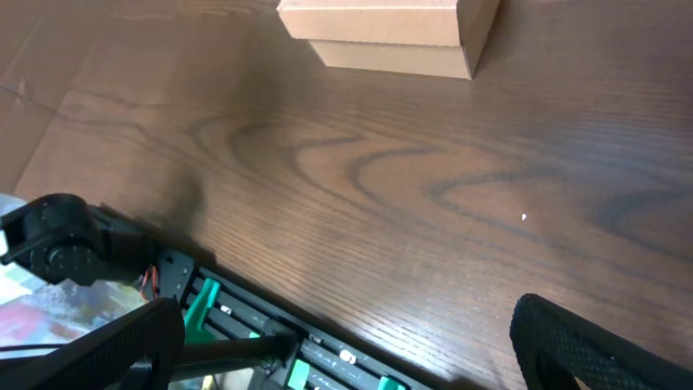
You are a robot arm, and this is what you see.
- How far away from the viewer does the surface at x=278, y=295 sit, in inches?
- Approx. 15 in.
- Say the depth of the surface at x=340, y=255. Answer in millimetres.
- Approx. 373 mm.
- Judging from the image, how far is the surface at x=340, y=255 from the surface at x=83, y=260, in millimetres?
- Approx. 276 mm.
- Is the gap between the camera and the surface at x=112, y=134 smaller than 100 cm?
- Yes.
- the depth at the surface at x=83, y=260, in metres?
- Approx. 0.37 m.
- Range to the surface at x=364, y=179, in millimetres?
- Approx. 388 mm.
